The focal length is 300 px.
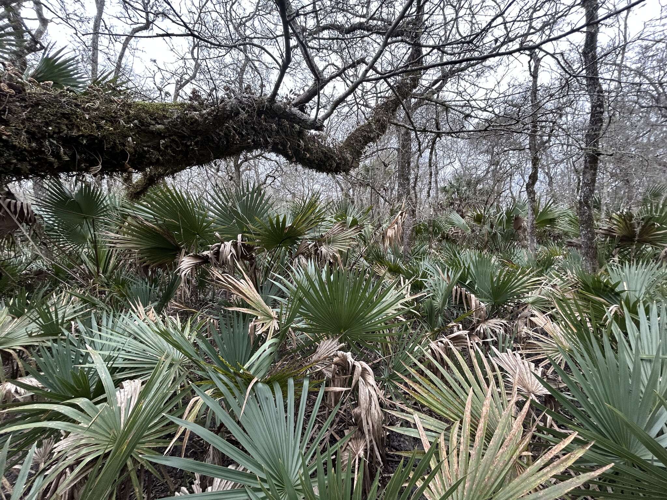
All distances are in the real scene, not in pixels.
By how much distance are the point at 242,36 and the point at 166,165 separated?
132 centimetres

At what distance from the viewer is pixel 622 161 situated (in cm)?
516

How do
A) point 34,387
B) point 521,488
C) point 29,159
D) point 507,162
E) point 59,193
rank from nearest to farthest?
point 521,488 → point 34,387 → point 29,159 → point 59,193 → point 507,162

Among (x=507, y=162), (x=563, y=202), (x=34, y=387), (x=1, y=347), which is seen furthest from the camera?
(x=563, y=202)

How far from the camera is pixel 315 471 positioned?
1.17 meters

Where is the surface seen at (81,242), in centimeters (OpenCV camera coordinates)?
(-252, -7, 304)

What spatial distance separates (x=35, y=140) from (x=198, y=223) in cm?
113

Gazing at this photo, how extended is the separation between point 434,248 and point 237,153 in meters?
3.97

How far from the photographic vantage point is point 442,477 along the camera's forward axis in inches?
32.0

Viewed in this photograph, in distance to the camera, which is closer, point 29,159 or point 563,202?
point 29,159

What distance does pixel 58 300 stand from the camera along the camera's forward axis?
2.16 meters

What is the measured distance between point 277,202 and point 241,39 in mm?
6993

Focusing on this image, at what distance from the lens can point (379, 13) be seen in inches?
116

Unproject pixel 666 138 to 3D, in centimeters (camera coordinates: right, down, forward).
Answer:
(640, -215, 584)

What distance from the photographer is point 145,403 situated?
1.09 metres

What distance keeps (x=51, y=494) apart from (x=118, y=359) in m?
0.53

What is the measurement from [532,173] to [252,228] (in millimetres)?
5695

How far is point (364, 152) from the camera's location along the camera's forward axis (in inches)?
196

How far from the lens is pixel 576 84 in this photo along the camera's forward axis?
3787 mm

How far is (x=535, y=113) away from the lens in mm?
2938

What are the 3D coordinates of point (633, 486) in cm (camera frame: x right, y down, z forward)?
(77, 61, 78)

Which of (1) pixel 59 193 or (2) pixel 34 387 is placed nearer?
(2) pixel 34 387

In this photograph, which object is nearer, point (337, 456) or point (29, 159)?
point (337, 456)
